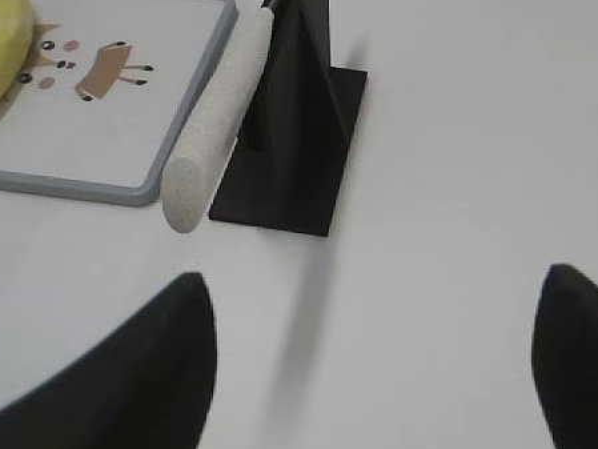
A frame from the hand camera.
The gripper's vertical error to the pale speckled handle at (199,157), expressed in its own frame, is 2.4 cm down.
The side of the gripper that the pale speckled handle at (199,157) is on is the left.
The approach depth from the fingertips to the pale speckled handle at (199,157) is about 14.2 cm.
